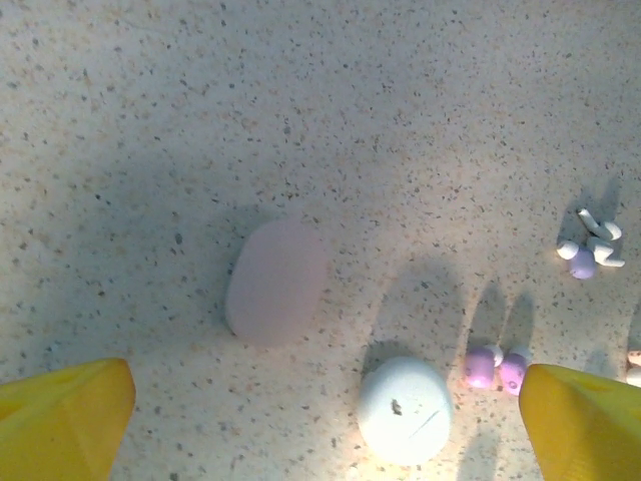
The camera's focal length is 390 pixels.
Straight-line distance, the pink case at (275, 283) to the speckled table at (300, 100): 109 mm.
The z-distance from the camera to the speckled table at (300, 100) is 229 mm.
The depth of the pink case at (275, 283) is 197 mm.
The vector from the white case at (405, 411) to the spot at pixel (450, 63) has a length of 230 mm.
